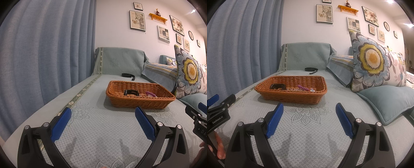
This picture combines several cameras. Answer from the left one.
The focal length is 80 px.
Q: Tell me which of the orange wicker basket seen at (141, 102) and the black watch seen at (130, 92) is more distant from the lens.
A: the black watch
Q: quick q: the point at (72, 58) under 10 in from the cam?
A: no
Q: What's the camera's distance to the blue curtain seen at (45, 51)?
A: 353 mm
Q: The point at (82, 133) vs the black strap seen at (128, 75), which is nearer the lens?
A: the point at (82, 133)
